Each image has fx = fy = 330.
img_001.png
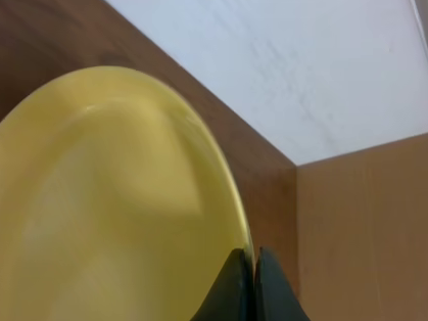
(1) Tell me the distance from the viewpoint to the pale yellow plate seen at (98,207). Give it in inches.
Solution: 6.7
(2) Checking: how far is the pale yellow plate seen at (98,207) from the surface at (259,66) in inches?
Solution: 18.1
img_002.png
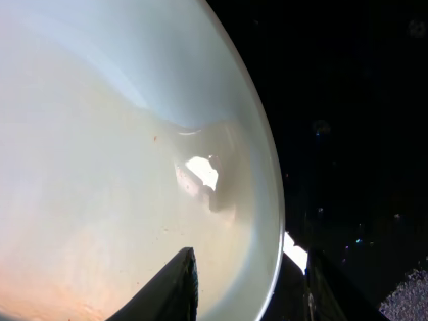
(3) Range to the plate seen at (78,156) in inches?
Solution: 4.7
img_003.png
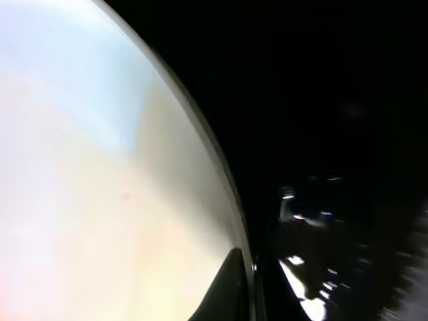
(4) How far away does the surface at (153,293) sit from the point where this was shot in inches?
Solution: 4.9
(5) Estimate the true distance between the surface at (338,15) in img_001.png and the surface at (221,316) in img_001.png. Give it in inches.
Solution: 19.8
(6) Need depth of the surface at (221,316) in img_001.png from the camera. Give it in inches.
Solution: 2.4
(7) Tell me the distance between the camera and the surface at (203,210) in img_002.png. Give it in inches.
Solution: 4.5
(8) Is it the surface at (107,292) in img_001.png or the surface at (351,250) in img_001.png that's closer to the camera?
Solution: surface at (107,292) in img_001.png
